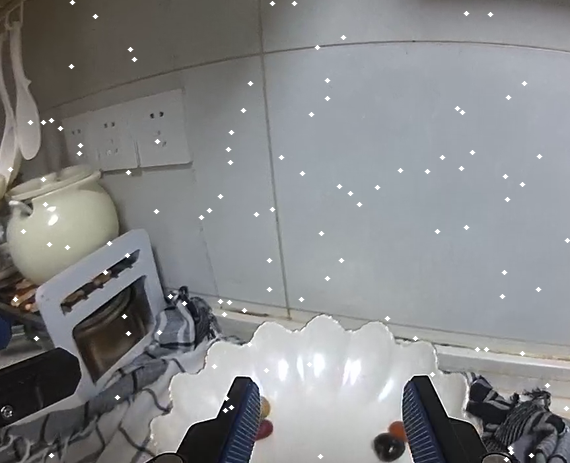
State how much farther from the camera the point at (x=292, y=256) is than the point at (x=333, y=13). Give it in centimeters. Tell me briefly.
About 11.9 centimeters further away.
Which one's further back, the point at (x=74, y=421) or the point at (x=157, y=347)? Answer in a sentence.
The point at (x=157, y=347) is the more distant one.
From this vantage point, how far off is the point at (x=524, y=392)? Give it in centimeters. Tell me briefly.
About 36.5 centimeters from the camera.
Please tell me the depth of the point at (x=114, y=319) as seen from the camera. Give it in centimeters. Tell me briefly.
About 47.9 centimeters.
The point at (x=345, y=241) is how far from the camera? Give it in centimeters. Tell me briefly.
Somewhere near 42.4 centimeters.
